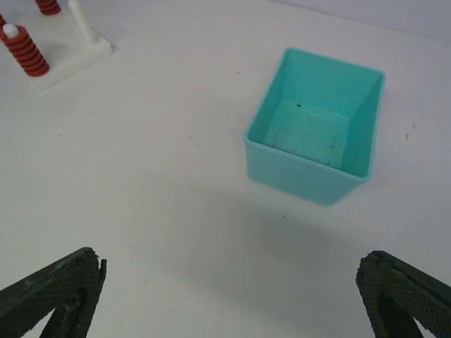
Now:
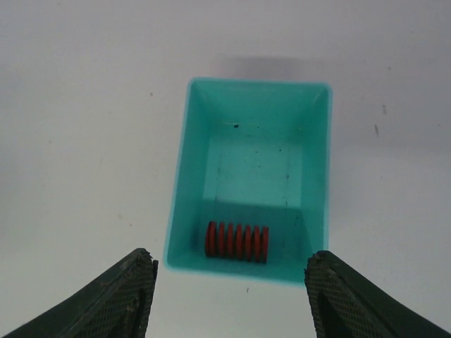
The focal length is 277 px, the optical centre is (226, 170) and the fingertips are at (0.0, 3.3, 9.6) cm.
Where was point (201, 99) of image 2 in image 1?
[286, 71]
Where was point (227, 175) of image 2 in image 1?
[285, 132]
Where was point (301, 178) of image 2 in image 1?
[344, 149]
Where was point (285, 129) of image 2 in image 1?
[336, 116]
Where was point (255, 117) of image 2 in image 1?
[316, 99]
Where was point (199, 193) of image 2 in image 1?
[261, 138]
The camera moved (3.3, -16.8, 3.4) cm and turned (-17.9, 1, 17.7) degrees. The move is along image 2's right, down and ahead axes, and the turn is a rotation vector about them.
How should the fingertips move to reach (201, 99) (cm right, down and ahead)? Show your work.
Match in image 1: (286, 71)
Lens distortion: small
Without the rotation = (286, 71) rotated by (17.9, -1, -17.7) degrees = (238, -58)
Parallax in y = -58 - 99 = -157 px
Pixels from centre = -58 - 170 = -228 px
Depth = (focal length × move down - pixels from centre × move ahead) / parallax = (277 × (-16.8) - (-228) × 3.4) / (-157) = (-4653.6 - (-775.2)) / (-157) = -3878.4 / (-157) = 24.7 cm
Right of the camera = (x - centre x) × depth / focal length = (201 - 226) × 24.7 / 277 = -2.2 cm
Down from the camera = (y - centre y) × depth / focal length = (99 - 170) × 24.7 / 277 = -6.3 cm
Offset = (right, down, depth) - fingertips = (-2.2, -6.3, 24.7) - (0.0, 3.3, 9.6) = (-2.2, -9.6, 15.1) cm
Between the fingers? no
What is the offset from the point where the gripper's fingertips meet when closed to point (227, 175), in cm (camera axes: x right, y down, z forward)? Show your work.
Match in image 1: (285, 132)
Lens distortion: small
Without the rotation = (285, 132) rotated by (17.9, -1, -17.7) degrees = (256, 20)
Parallax in y = 20 - 175 = -155 px
Pixels from centre = 20 - 170 = -150 px
Depth = (focal length × move down - pixels from centre × move ahead) / parallax = (277 × (-16.8) - (-150) × 3.4) / (-155) = (-4653.6 - (-510)) / (-155) = -4143.6 / (-155) = 26.7 cm
Right of the camera = (x - centre x) × depth / focal length = (227 - 226) × 26.7 / 277 = 0.1 cm
Down from the camera = (y - centre y) × depth / focal length = (175 - 170) × 26.7 / 277 = 0.5 cm
Offset = (right, down, depth) - fingertips = (0.1, 0.5, 26.7) - (0.0, 3.3, 9.6) = (0.1, -2.8, 17.1) cm
Between the fingers? no
